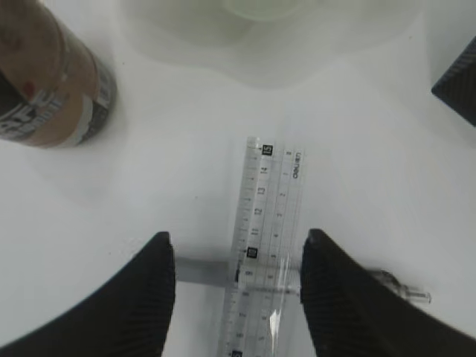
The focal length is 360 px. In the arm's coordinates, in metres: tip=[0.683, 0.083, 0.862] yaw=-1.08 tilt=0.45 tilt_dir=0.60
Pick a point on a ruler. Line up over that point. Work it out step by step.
Ruler: at (263, 277)
Spot straight below the gripper: (240, 216)
Gap right in the picture ≈ 0.012 m
Gap up in the picture ≈ -0.029 m
Picture right, in the arm's axes = (cos(yaw), sin(yaw)) = (cos(-1.08), sin(-1.08)) = (0.471, -0.882)
Picture up, in the arm's axes = (-sin(yaw), cos(yaw)) = (0.882, 0.471)
Move = gap right × picture right + gap up × picture up = 0.012 × (0.471, -0.882) + (-0.029) × (0.882, 0.471) = (-0.020, -0.024) m
Goal = tip + move = (0.683, 0.083) + (-0.020, -0.024) = (0.663, 0.059) m
Distance to move = √((-0.020)² + (-0.024)²) = 0.031 m
Lined up to begin with (within 0.02 m)? 0.031 ≥ 0.02, so no
